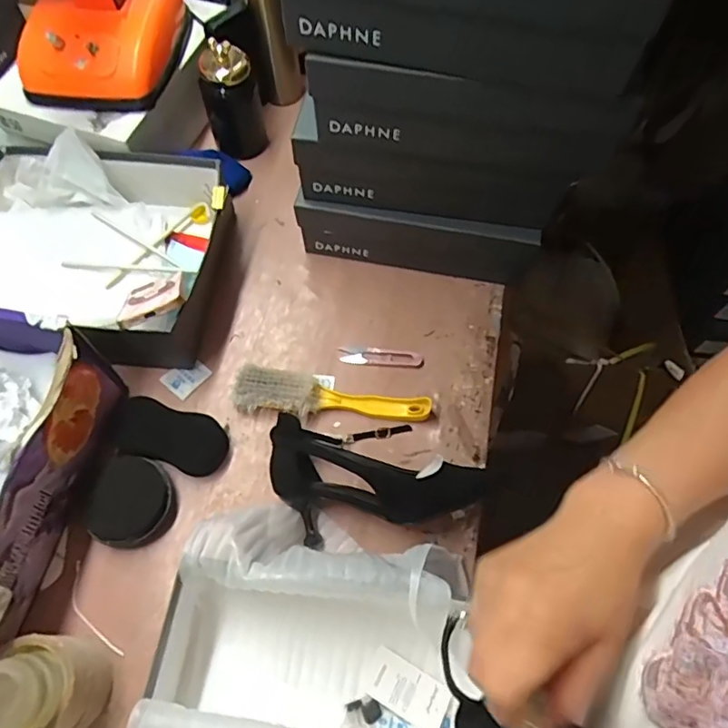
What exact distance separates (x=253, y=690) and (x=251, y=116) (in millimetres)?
700

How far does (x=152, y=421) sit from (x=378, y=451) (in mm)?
259

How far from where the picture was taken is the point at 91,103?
72.1 cm

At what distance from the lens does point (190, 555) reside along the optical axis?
0.51 m

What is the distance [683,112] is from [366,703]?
0.92 meters

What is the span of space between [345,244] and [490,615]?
529 mm

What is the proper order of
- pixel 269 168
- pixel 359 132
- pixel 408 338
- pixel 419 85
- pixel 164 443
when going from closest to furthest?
pixel 419 85 → pixel 359 132 → pixel 164 443 → pixel 408 338 → pixel 269 168

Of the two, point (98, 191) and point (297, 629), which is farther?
point (98, 191)

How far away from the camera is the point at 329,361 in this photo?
27.48 inches

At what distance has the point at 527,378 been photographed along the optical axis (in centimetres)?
112.8

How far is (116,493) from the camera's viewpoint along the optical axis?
60.5 centimetres

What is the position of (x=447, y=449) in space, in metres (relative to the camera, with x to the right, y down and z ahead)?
(0.096, 0.098, 0.642)

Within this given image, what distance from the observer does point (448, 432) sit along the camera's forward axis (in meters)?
0.65

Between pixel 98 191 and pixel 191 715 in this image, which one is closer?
pixel 191 715

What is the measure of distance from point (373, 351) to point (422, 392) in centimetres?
7.9

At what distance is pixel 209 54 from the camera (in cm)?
71.7

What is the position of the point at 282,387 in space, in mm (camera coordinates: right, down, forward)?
(-93, 27, 643)

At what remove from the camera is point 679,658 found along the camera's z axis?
0.25 meters

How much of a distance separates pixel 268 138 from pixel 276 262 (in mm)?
209

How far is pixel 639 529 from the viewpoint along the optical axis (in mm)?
315

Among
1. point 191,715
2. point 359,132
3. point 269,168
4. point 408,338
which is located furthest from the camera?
point 269,168

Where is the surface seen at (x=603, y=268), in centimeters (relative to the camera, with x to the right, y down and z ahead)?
(50.1, -20.1, 117.2)

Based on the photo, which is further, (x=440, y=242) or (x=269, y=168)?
(x=269, y=168)
